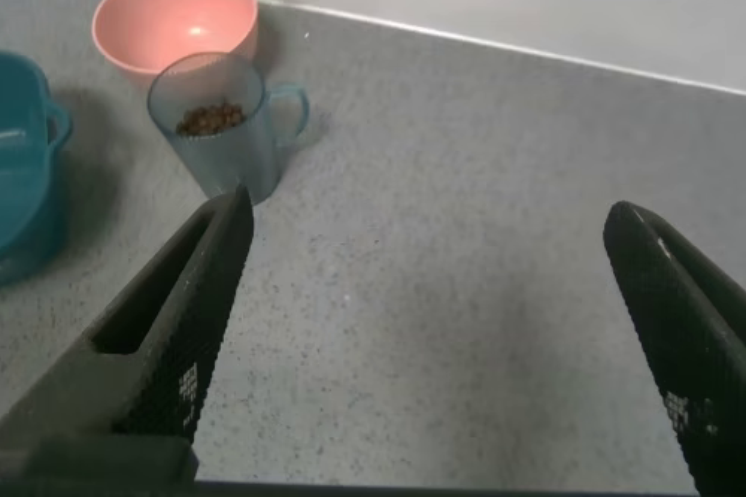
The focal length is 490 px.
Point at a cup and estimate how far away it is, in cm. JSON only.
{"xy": [233, 155], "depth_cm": 36.1}
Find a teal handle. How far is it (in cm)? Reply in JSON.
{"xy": [57, 114], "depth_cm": 37.3}
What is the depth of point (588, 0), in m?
0.48
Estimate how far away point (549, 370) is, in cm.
36.5
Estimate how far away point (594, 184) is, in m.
0.45
